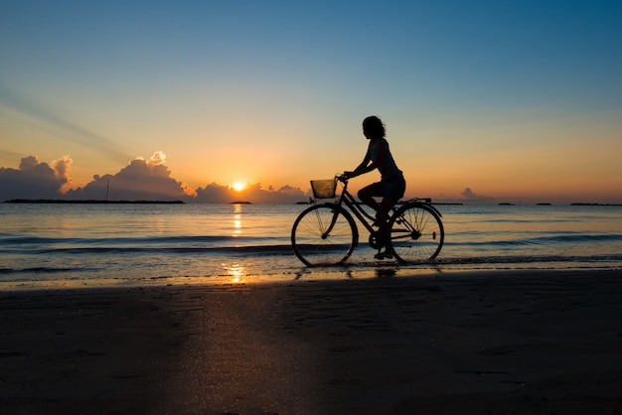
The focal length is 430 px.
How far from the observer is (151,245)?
1437 centimetres

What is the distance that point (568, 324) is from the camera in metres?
3.90

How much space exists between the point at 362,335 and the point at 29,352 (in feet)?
8.43

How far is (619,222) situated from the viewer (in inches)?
1266

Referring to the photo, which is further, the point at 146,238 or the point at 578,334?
the point at 146,238

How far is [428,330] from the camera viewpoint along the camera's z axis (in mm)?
3773

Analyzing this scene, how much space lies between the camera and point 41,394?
8.09 feet

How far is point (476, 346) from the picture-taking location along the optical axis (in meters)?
3.28

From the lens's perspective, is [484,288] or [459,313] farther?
[484,288]

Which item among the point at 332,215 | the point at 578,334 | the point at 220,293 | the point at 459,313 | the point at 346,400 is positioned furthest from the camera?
the point at 332,215

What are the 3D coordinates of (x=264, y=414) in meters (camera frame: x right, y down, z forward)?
(-0.24, 1.07, 2.22)

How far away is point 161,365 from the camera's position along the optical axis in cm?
292

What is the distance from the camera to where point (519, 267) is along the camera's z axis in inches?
322

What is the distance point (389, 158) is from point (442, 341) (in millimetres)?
5342

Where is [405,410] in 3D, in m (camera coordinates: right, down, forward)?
(0.50, 1.07, 2.25)

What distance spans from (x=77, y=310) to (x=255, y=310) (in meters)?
1.91

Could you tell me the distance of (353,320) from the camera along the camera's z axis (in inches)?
163

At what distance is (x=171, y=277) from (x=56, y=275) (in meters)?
2.32

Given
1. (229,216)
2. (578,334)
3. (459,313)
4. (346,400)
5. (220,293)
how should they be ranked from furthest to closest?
(229,216), (220,293), (459,313), (578,334), (346,400)

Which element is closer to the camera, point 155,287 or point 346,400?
point 346,400

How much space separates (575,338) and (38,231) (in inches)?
901

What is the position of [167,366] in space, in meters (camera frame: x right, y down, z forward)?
(-0.97, 1.08, 2.90)

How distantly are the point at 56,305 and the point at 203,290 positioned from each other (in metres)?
1.68
